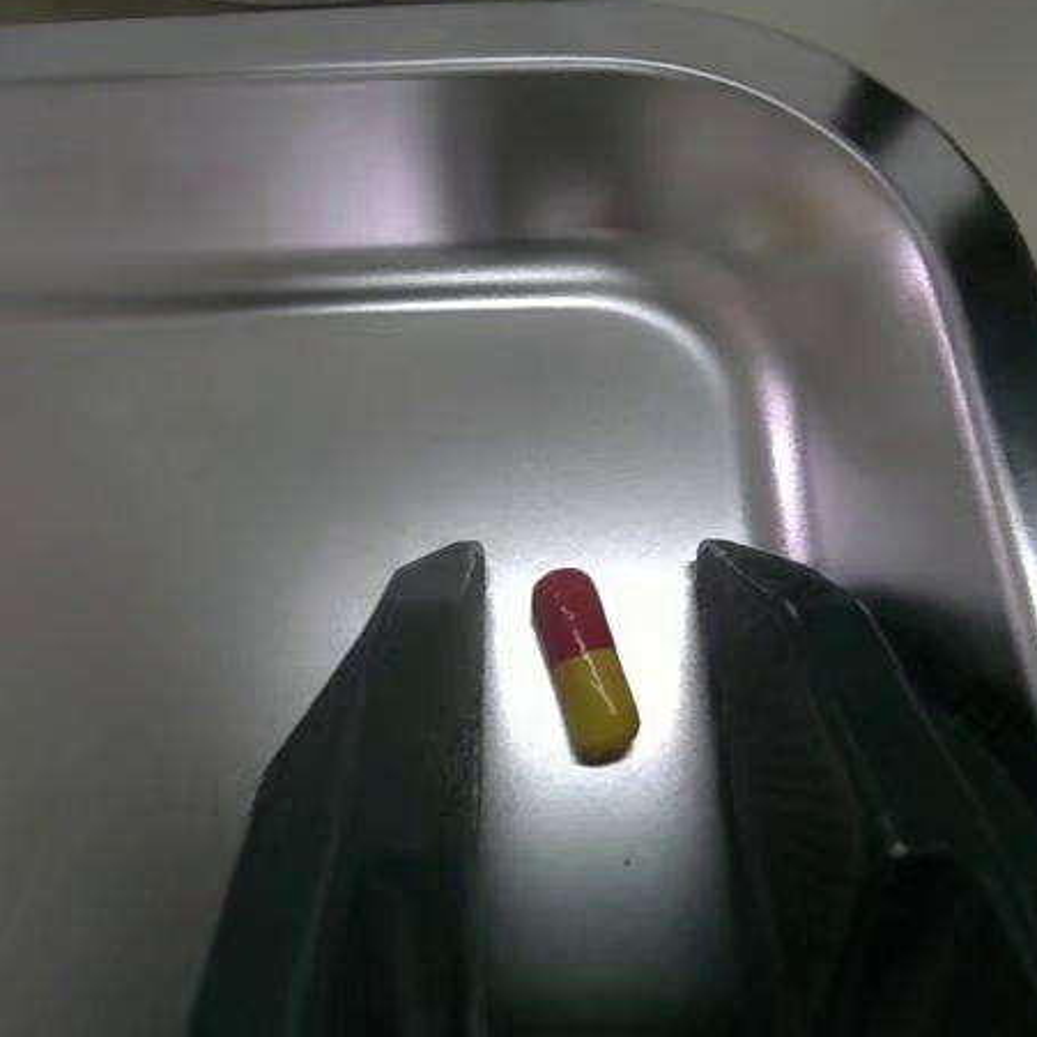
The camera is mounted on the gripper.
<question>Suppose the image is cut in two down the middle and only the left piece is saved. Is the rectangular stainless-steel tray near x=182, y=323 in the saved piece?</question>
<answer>yes</answer>
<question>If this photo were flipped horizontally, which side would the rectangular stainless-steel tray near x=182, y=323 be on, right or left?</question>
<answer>right</answer>
